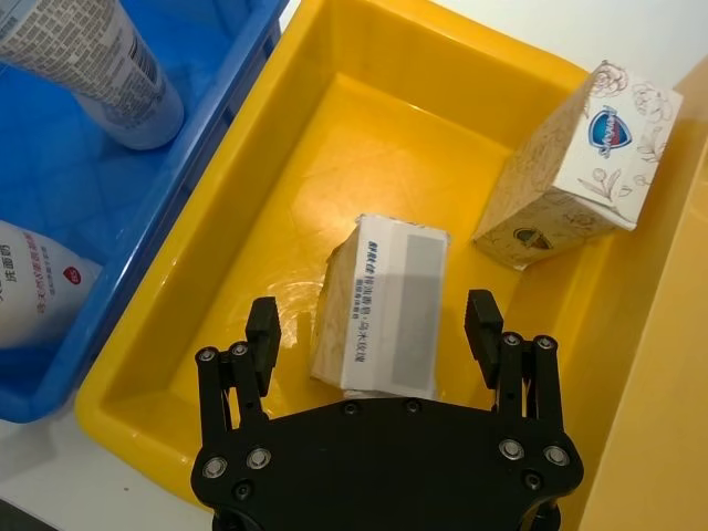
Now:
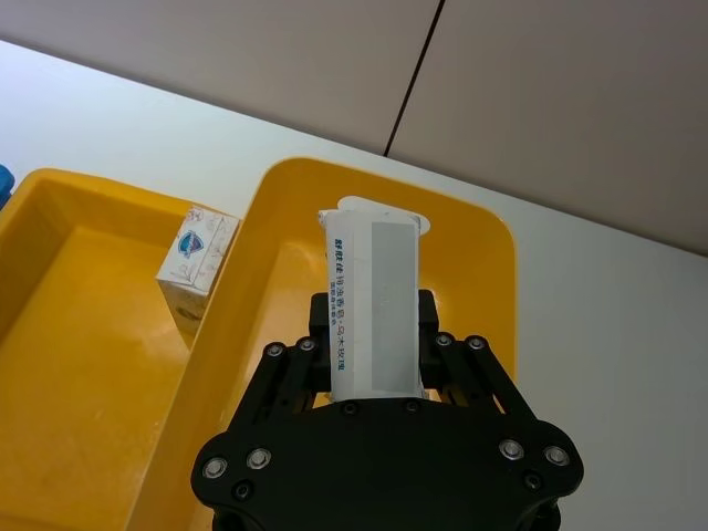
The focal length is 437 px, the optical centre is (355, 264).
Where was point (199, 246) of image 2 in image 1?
[624, 138]
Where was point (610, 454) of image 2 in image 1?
out of view
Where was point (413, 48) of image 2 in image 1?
out of view
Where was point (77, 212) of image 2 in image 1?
[355, 53]
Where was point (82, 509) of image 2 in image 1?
hidden
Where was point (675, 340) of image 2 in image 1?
out of view
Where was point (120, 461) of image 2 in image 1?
hidden
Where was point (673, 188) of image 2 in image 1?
out of view
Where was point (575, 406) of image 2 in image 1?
out of view
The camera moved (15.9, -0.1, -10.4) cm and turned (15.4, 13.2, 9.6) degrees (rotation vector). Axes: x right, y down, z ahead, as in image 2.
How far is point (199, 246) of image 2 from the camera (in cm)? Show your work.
In image 1: (624, 138)
Lens distortion: small
With the camera's turn undone = (624, 138) rotated by (-15.4, -13.2, -9.6) degrees = (480, 236)
Shift in x = 480 - 199 = 281 px
Pixels from centre = 480 - 355 = 125 px
Depth = (focal length · move right - pixels from centre · move ahead) / shift = (437 · 15.9 - 125 · (-10.4)) / 281 = (6948.3 - (-1300)) / 281 = 8248.3 / 281 = 29.4 cm
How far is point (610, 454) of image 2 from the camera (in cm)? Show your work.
In image 1: out of view, so can't triangulate
Depth by eye ≈ 40.7 cm
